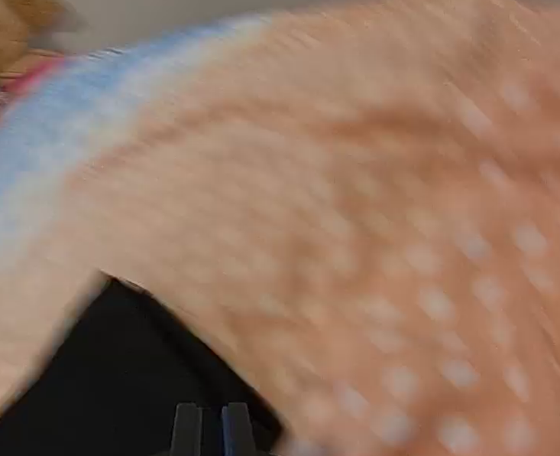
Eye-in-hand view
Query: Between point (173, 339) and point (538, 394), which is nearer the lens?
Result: point (538, 394)
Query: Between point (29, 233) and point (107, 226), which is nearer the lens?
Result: point (107, 226)
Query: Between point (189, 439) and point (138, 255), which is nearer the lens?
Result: point (189, 439)
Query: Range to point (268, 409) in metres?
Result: 0.15 meters
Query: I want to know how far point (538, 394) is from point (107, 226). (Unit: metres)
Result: 0.28 meters
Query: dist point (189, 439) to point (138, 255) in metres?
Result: 0.18 meters
